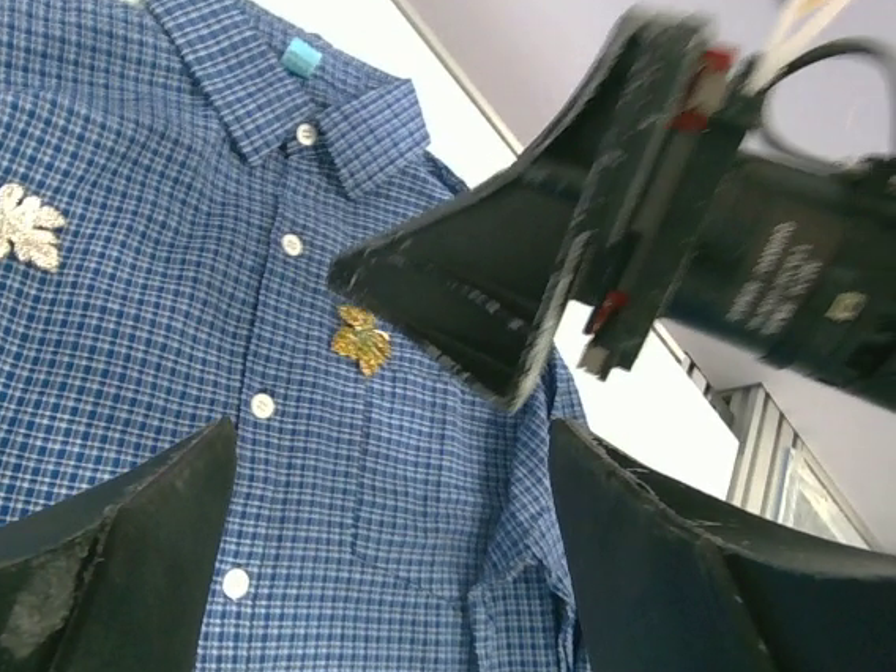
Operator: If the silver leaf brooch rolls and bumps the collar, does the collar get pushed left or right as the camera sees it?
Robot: Right.
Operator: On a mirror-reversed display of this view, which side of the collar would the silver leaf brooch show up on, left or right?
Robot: Right.
